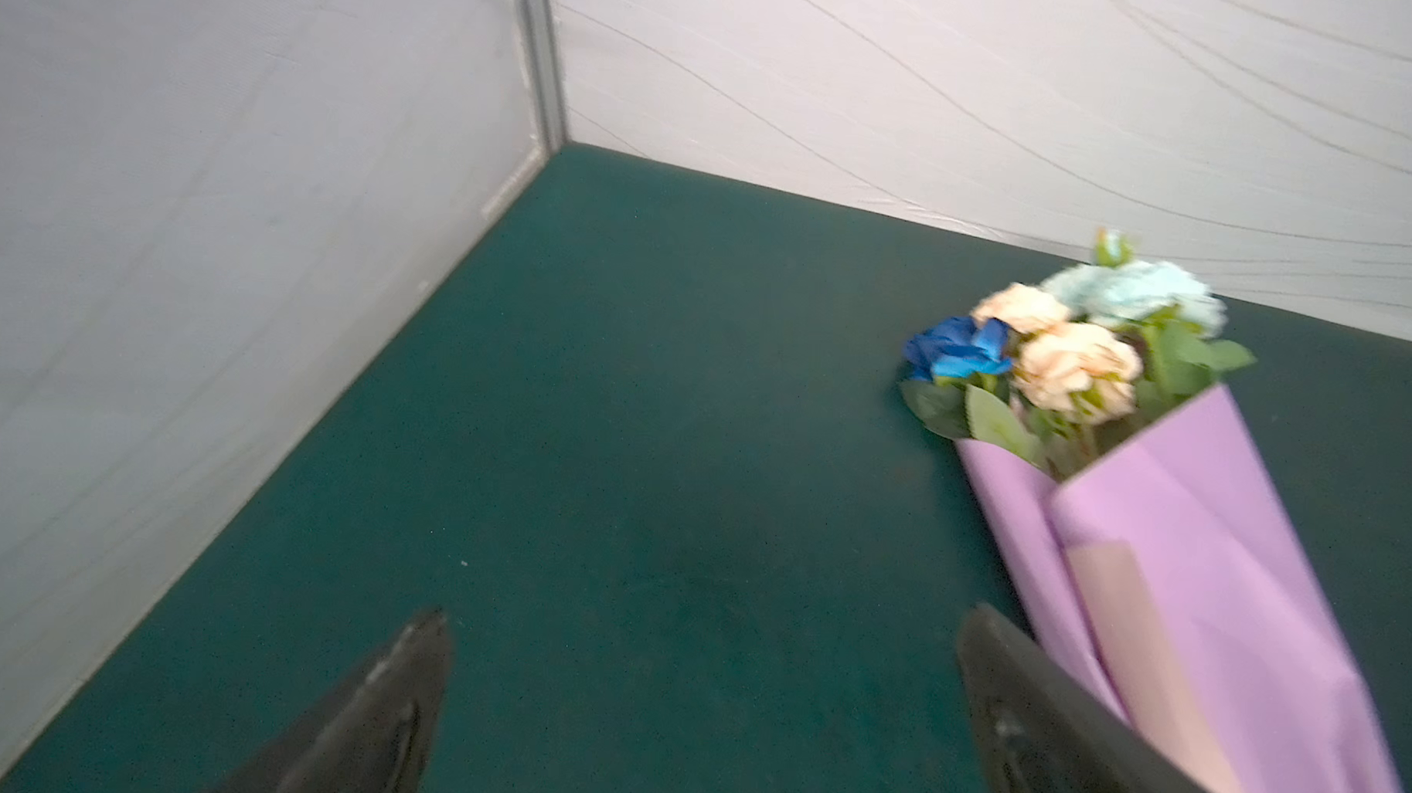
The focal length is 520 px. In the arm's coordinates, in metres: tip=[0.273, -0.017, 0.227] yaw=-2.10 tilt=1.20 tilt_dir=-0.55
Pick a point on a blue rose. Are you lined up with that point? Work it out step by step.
Blue rose: pixel (959, 350)
Spot straight below the gripper: (673, 784)
Gap right in the image ≈ 0.204 m
Gap up in the image ≈ 0.230 m
Image right, in the arm's axes = (cos(yaw), sin(yaw)) = (cos(-2.10), sin(-2.10)) = (-0.505, -0.863)
Image up, in the arm's axes = (-sin(yaw), cos(yaw)) = (0.863, -0.505)
Move = gap right × image right + gap up × image up = 0.204 × (-0.505, -0.863) + 0.230 × (0.863, -0.505) = (0.095, -0.292) m
New position = tip + move = (0.273, -0.017) + (0.095, -0.292) = (0.368, -0.309) m
Length of the move = √(0.095² + (-0.292)²) = 0.307 m
Lined up (within 0.02 m)? 0.307 ≥ 0.02, so no
